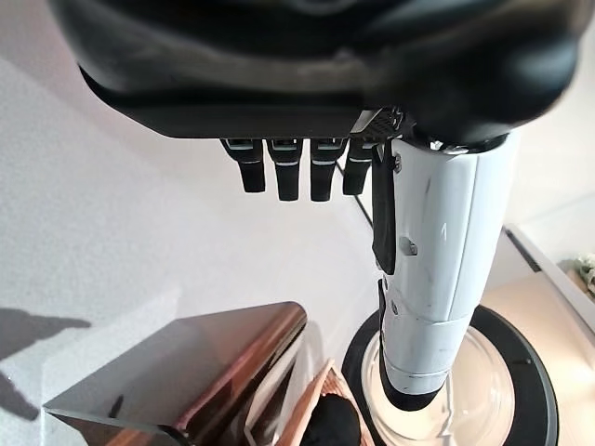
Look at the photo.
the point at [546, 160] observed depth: 155 centimeters.
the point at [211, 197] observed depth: 89 centimeters.
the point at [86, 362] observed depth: 52 centimeters.
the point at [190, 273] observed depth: 75 centimeters.
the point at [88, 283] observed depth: 56 centimeters.
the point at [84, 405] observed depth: 40 centimeters.
